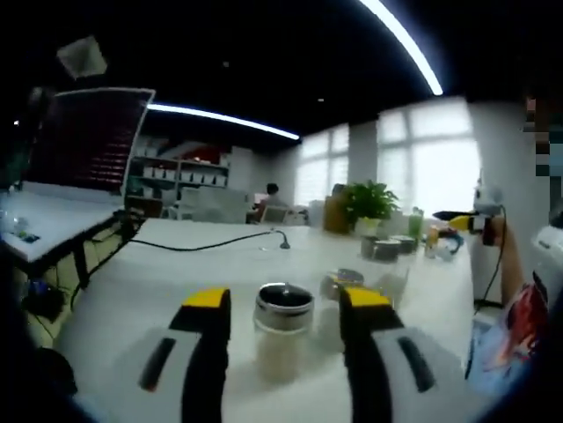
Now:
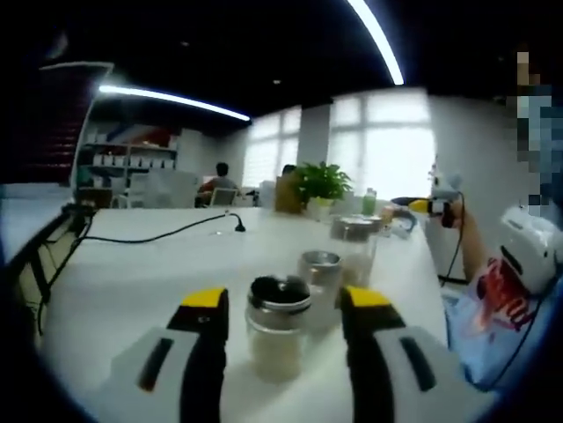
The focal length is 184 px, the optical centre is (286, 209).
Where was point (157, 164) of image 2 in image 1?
[209, 180]
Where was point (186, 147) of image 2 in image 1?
[237, 165]
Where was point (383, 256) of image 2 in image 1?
[422, 277]
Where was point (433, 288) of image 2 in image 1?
[466, 312]
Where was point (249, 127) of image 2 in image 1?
[299, 145]
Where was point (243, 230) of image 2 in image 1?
[287, 247]
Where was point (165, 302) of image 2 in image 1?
hidden
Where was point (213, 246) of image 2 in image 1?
[255, 260]
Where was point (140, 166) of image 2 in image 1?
[191, 181]
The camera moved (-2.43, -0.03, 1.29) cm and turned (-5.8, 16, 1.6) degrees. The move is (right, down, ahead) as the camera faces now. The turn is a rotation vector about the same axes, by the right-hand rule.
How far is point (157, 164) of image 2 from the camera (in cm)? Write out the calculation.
Match in image 1: (209, 180)
Lens distortion: too large to triangulate
Estimated depth ≈ 390.5 cm
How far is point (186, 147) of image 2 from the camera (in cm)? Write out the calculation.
Match in image 1: (237, 165)
Lens distortion: too large to triangulate
Estimated depth ≈ 450.7 cm
